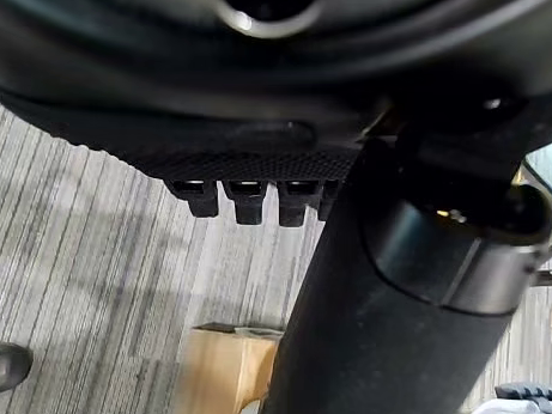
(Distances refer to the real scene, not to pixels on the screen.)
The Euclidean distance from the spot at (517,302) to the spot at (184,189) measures 10.8 centimetres.
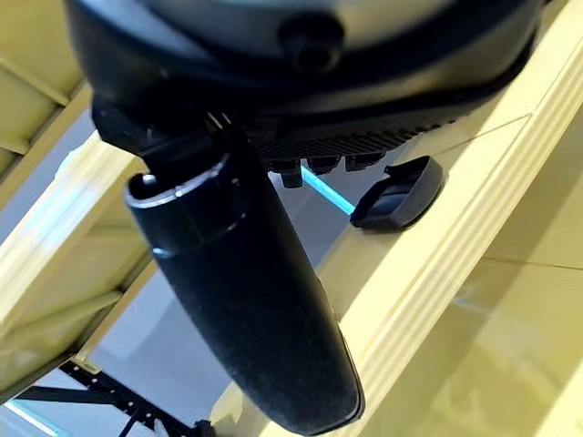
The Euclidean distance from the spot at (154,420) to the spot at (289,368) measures 90.7 centimetres.
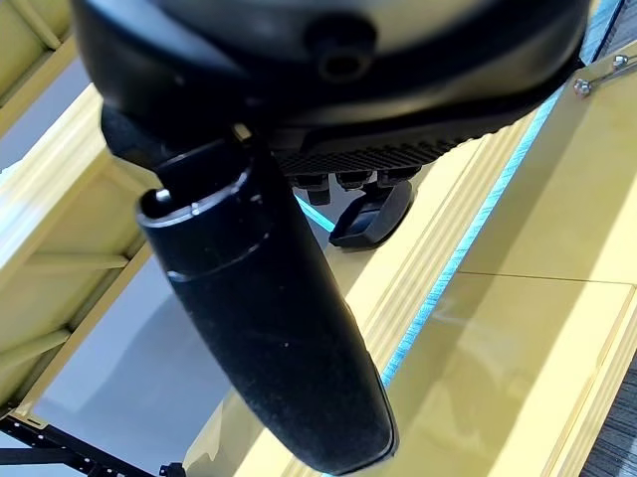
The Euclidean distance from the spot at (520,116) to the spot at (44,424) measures 99.2 centimetres.
